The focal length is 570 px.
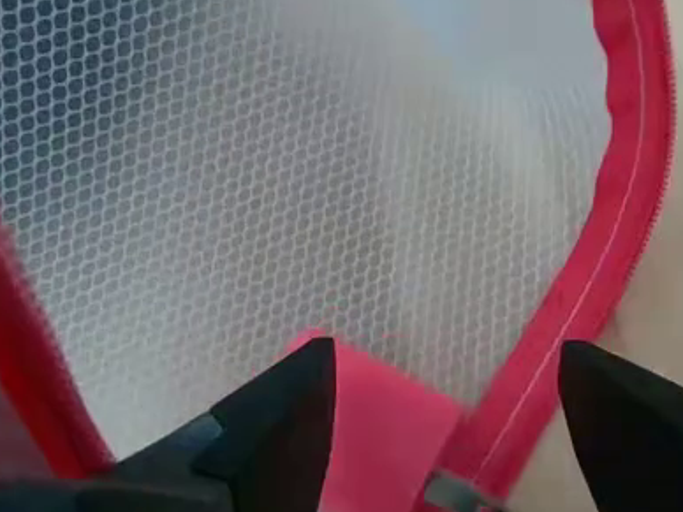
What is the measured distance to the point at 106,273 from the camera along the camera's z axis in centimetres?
20.6

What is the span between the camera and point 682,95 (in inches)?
6.28

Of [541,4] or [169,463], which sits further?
[541,4]

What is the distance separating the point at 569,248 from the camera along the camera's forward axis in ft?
0.50

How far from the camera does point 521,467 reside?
0.437ft

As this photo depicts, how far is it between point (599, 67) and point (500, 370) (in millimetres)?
103

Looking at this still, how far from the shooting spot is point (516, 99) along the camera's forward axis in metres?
0.18

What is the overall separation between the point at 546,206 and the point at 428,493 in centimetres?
8.5

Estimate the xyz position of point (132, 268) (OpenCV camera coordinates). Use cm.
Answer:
(-7.1, 0.4, 20.3)

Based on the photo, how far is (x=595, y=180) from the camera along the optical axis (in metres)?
0.16

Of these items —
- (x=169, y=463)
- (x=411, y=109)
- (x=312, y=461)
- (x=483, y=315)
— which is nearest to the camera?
(x=169, y=463)

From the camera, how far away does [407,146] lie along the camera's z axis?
0.613 feet

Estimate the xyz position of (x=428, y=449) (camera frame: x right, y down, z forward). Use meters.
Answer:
(0.021, 0.046, 0.133)

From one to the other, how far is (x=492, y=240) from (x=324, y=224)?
54 mm

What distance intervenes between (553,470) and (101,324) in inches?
5.88

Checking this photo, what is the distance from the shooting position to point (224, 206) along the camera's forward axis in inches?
7.94

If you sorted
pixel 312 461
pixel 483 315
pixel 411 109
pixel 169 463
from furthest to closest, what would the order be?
1. pixel 411 109
2. pixel 483 315
3. pixel 312 461
4. pixel 169 463

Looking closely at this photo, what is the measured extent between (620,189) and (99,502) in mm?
145

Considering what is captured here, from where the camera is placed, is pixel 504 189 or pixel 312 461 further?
pixel 504 189

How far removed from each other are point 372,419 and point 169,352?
0.08m

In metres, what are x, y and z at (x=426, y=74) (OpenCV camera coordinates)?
(0.030, -0.063, 0.197)

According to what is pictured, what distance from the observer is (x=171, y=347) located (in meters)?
0.18

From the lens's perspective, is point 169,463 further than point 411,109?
No
